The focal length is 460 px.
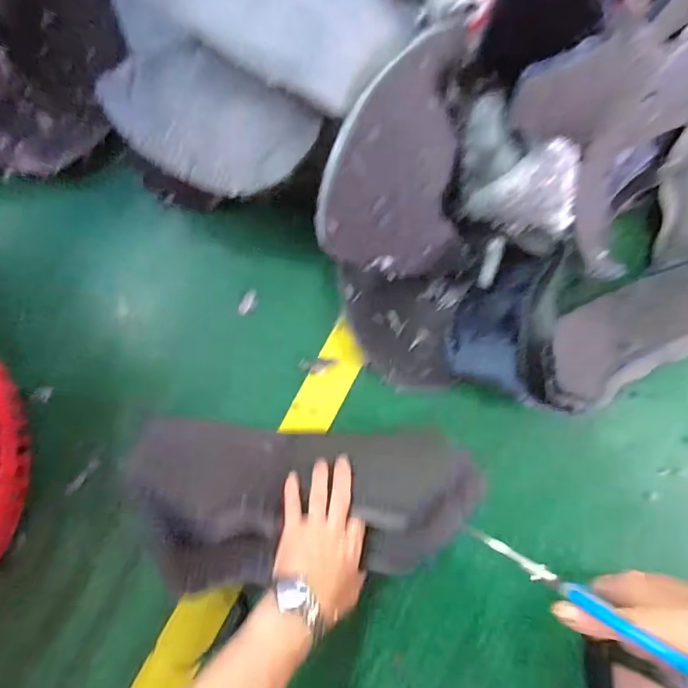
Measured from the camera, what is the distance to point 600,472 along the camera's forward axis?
1.694ft

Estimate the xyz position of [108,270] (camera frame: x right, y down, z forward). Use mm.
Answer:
(-270, -84, 523)

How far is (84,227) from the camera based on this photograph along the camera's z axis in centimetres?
52.7

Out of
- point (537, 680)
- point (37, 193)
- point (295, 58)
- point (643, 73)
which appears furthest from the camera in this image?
point (37, 193)

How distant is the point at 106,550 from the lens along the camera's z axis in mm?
450

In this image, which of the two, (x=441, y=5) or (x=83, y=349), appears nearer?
(x=441, y=5)

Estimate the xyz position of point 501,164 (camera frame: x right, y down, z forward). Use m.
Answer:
(0.159, -0.182, 0.462)

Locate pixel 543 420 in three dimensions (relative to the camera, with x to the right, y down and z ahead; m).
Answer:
(0.225, 0.086, 0.516)

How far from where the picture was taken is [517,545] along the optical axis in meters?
0.48

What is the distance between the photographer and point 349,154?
0.37 meters

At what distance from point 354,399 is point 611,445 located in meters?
0.30

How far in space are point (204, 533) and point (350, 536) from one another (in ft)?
0.44

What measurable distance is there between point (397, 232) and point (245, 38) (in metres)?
0.21

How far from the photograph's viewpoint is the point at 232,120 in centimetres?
38.6

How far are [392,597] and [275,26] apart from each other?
20.62 inches

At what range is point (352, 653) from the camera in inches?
18.00

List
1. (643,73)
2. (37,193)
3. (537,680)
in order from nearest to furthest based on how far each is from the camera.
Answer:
(643,73)
(537,680)
(37,193)

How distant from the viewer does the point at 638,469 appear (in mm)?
517

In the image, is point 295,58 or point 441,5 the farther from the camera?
point 441,5

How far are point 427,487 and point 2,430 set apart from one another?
1.342ft

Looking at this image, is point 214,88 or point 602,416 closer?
point 214,88

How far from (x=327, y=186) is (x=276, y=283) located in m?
0.17

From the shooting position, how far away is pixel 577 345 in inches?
20.96
